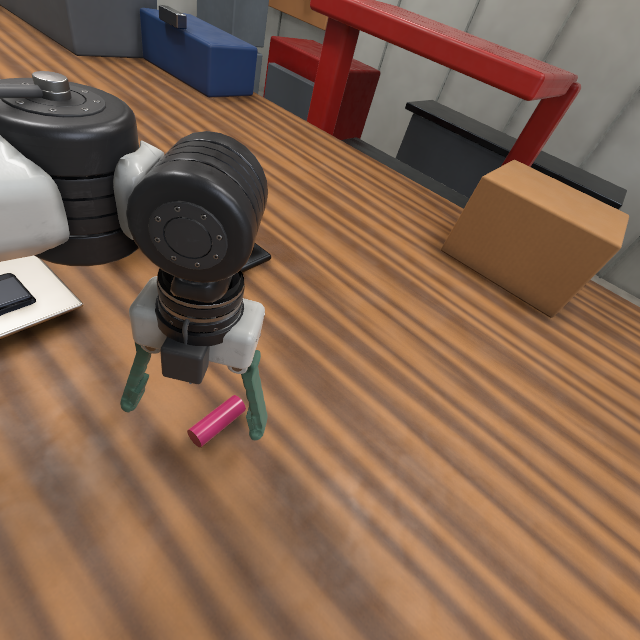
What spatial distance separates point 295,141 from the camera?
120.6 centimetres

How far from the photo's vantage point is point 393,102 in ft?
11.555

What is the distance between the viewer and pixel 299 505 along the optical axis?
421 mm

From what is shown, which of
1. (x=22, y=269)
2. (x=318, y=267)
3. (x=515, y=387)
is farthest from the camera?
(x=318, y=267)

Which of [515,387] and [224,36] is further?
[224,36]

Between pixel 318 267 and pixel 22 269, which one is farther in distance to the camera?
pixel 318 267

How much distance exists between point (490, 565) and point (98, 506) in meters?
0.438

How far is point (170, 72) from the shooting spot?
4.395ft

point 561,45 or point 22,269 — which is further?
point 561,45

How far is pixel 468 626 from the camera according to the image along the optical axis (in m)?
0.379

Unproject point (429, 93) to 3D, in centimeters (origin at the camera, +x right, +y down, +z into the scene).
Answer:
(98.5, -203.7, 329.5)

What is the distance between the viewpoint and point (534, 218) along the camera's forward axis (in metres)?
0.766

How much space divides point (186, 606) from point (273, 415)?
0.215 metres

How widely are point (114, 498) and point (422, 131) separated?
308.9 cm

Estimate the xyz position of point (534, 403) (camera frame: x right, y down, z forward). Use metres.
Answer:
(0.370, 0.144, 0.631)

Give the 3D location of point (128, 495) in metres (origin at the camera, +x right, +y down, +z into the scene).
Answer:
(-0.202, 0.185, 0.386)

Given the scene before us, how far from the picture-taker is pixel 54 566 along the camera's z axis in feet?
1.091

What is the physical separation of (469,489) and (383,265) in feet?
1.580

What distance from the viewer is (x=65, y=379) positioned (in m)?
0.456

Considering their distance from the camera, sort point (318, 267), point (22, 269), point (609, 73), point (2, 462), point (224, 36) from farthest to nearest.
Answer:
point (609, 73) > point (224, 36) > point (318, 267) > point (22, 269) > point (2, 462)

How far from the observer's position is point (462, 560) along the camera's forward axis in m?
0.423

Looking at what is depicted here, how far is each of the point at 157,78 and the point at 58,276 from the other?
1091 mm

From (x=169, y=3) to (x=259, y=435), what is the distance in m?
4.428
